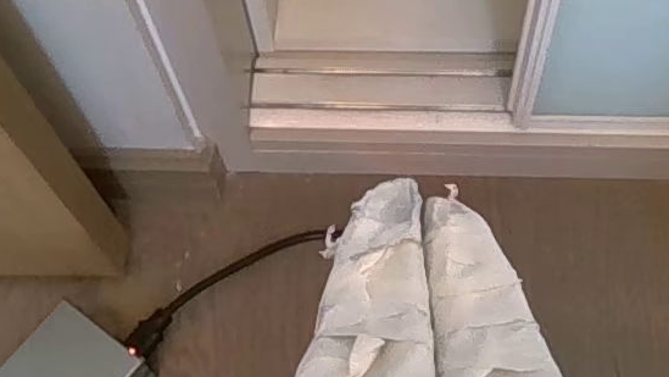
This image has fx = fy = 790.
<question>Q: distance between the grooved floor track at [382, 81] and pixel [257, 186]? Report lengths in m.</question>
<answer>0.165</answer>
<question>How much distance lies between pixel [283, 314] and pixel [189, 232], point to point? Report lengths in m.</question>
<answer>0.131</answer>
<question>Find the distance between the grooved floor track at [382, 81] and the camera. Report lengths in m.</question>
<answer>0.791</answer>
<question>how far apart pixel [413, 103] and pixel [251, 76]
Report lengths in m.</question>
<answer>0.163</answer>
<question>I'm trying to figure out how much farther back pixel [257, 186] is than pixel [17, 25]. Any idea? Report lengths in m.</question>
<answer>0.219</answer>
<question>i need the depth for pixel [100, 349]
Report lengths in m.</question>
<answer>0.688</answer>
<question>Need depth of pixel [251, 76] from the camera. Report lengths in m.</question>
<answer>0.797</answer>
